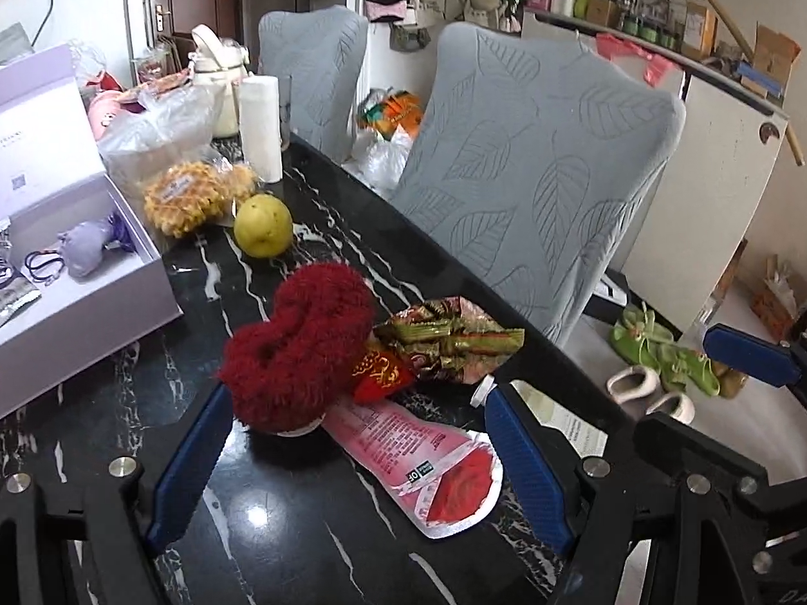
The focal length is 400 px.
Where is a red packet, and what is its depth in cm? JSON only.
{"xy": [382, 372], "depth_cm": 22.9}
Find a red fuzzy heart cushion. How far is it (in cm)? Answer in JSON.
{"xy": [296, 346], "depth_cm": 20.1}
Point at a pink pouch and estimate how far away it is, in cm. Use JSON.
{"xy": [415, 461], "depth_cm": 20.3}
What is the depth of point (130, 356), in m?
0.263
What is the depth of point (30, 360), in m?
0.211
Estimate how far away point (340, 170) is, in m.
0.504
